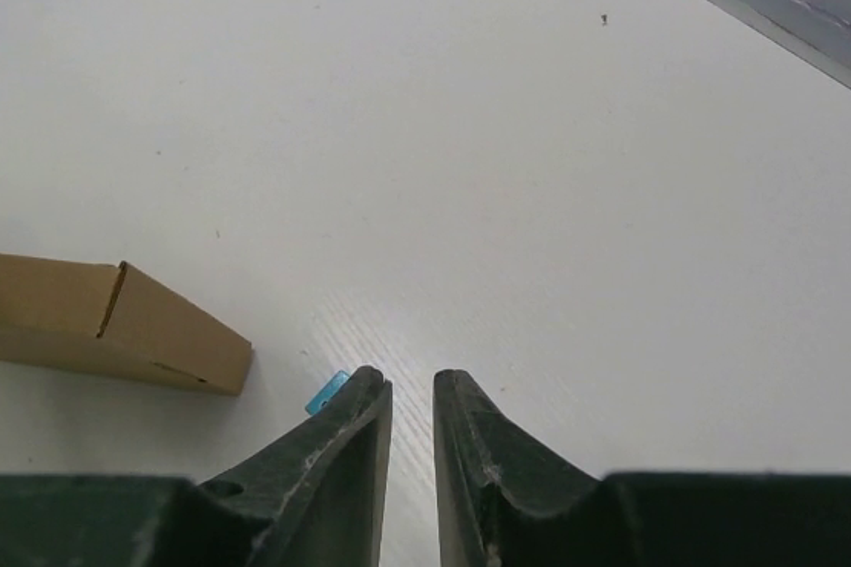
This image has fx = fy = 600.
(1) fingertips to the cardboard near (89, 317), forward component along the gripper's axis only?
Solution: Roughly 57 mm
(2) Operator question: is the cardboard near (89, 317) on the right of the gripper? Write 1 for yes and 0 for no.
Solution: 0
